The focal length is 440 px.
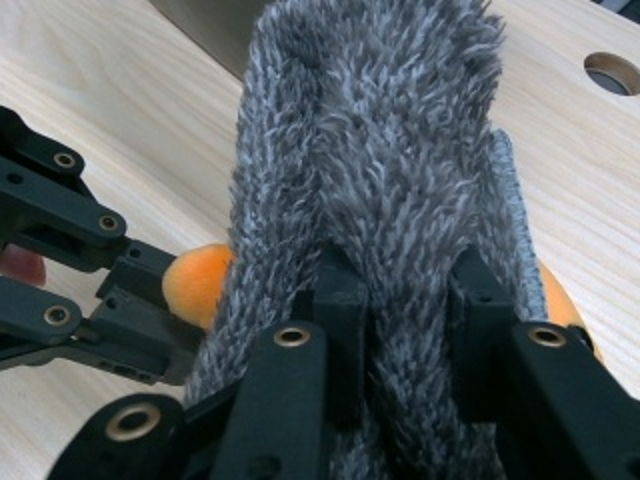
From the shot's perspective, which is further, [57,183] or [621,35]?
[621,35]

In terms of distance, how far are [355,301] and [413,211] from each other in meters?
0.020

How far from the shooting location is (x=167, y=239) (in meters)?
0.226

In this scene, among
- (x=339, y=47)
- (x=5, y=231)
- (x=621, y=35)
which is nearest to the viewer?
(x=339, y=47)

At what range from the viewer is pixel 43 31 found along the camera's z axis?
29.7 cm

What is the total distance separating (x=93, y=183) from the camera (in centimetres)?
24.1

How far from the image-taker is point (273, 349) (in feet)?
0.212

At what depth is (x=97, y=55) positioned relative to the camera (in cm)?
28.9

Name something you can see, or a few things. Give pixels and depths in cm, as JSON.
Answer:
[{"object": "cloth", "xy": [385, 169], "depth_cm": 8.0}]

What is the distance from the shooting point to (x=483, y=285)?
7.5 cm

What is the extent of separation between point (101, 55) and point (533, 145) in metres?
0.285

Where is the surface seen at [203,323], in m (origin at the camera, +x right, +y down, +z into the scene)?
(-0.029, 0.021, 0.111)

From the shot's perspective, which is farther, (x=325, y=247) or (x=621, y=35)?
(x=621, y=35)

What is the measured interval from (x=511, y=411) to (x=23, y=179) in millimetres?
130

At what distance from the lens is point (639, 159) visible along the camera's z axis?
0.899 feet

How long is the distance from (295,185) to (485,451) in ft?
0.203

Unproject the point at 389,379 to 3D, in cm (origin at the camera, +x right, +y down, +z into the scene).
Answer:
(1.2, 2.5, 7.7)

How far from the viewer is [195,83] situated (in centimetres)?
28.2
